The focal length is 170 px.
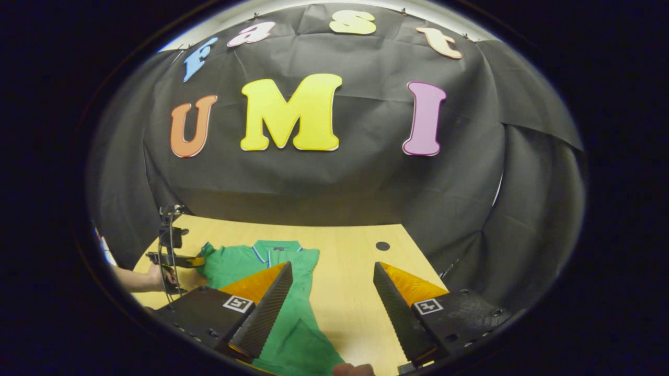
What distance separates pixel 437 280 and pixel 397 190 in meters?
0.40

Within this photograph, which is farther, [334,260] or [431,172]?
[431,172]

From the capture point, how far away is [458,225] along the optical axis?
604 millimetres

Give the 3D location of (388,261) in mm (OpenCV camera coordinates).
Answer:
(177, 263, 496)

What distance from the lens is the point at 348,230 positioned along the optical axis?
67.6 cm

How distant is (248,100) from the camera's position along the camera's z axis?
449 millimetres

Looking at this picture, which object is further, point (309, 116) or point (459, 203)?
point (459, 203)

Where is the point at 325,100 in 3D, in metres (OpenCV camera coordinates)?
(-0.032, -0.342, 0.466)

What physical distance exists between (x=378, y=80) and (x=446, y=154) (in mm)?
405

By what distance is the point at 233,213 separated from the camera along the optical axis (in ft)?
2.06

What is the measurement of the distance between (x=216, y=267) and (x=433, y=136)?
89.6 cm

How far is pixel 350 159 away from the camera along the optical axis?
540 millimetres

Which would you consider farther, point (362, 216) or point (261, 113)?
point (362, 216)

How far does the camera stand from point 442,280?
722 mm

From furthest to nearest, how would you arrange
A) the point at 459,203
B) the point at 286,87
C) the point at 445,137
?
the point at 459,203
the point at 445,137
the point at 286,87

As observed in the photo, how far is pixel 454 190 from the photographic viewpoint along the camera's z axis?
0.57 meters

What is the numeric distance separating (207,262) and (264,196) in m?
0.35

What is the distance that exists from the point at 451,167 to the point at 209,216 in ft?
3.61

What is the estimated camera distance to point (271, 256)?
47.2cm

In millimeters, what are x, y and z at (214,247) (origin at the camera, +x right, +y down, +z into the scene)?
(-442, 229, 463)

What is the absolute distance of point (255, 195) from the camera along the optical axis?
0.58 metres

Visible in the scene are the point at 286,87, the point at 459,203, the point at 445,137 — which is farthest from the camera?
the point at 459,203

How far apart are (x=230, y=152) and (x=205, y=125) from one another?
19.7 cm
